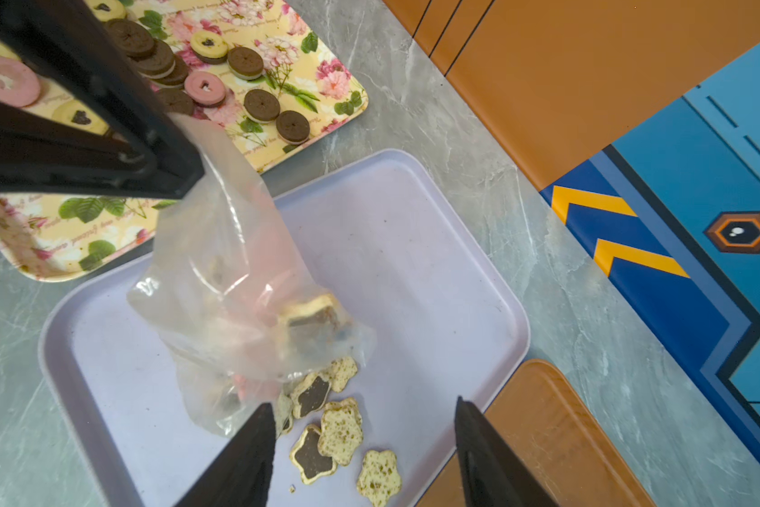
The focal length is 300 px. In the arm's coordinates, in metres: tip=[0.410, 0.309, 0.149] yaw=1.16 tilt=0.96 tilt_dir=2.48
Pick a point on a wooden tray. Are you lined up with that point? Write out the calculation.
Wooden tray: at (540, 416)
Going straight down, the gripper lands at: (306, 411)
Gap right in the image ≈ 0.207 m
Gap up in the image ≈ -0.002 m
Image right, in the arm's axes = (cos(yaw), sin(yaw)) = (cos(1.16), sin(1.16)) = (0.399, 0.917)
Image up, in the arm's axes = (-sin(yaw), cos(yaw)) = (-0.917, 0.399)
Move = gap right × image right + gap up × image up = 0.207 × (0.399, 0.917) + (-0.002) × (-0.917, 0.399) = (0.084, 0.189) m
New position = tip + move = (0.410, 0.309) + (0.084, 0.189) = (0.494, 0.498) m
Distance to move = √(0.084² + 0.189²) = 0.207 m
Lined up (within 0.02 m)? 0.207 ≥ 0.02, so no
